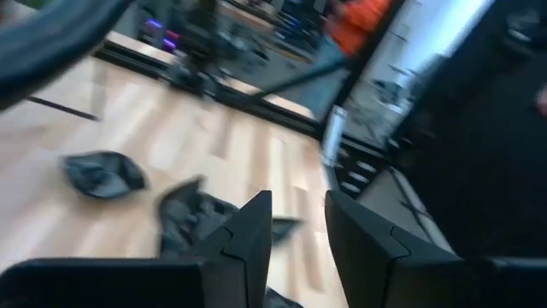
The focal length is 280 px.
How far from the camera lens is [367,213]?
3.28 inches

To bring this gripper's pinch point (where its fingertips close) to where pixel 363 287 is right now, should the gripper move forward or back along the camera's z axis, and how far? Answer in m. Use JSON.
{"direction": "back", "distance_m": 0.037}

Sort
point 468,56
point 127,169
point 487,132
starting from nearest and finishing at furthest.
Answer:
point 127,169 < point 487,132 < point 468,56

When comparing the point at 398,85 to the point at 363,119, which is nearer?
the point at 398,85

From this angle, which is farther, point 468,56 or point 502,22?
point 468,56

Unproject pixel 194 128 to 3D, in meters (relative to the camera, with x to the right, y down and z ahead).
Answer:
(-0.166, -0.057, 0.569)

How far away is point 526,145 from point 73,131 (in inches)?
92.35

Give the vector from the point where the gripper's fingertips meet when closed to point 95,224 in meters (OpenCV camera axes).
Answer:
(-0.228, 0.063, 0.222)

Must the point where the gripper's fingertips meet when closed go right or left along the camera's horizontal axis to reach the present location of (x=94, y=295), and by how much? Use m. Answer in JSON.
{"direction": "left", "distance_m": 0.034}

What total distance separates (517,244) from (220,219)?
6.742ft

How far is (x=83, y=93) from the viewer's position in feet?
1.683

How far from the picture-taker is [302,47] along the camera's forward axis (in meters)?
3.252

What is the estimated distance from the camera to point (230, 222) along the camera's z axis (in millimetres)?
77

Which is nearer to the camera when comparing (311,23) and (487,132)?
(487,132)

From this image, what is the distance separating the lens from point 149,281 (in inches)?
1.39

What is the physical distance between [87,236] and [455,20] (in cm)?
374.2

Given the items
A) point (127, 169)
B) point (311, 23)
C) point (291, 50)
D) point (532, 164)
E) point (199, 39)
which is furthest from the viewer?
point (291, 50)

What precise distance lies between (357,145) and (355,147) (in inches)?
0.52

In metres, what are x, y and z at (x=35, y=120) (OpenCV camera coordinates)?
(-0.369, -0.056, 0.420)

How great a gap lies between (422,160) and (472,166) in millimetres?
528

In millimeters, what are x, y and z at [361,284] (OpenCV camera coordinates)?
(23, 35, 74)

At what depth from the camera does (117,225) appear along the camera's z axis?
34.2 cm

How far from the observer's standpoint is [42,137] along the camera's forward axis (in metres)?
0.400

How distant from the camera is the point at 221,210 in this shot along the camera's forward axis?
0.398 metres

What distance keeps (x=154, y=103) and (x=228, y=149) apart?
0.189 meters

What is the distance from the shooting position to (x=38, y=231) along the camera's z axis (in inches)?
11.84

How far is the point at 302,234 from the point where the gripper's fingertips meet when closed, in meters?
0.364
